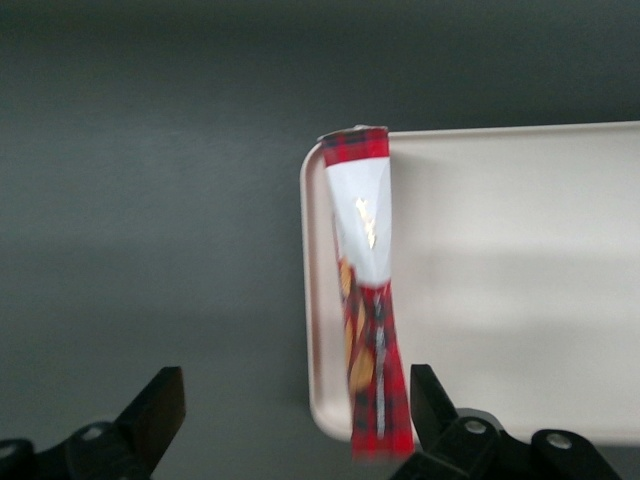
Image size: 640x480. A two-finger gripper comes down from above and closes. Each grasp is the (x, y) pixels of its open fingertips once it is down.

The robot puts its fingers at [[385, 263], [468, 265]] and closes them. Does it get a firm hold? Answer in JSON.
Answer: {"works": false, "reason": "finger_hits_object"}

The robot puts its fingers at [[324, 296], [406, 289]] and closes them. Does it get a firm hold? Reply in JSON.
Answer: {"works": true}

